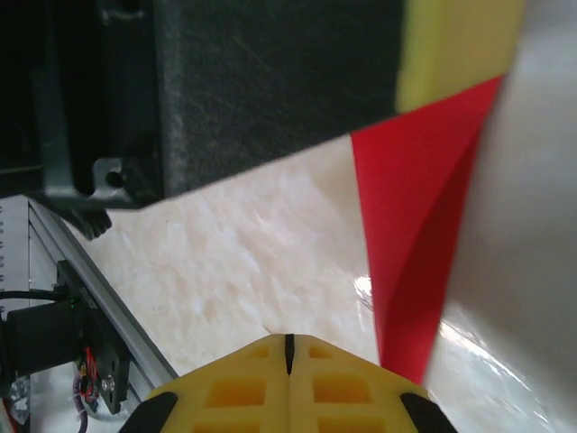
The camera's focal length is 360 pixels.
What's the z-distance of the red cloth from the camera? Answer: 11.6 centimetres
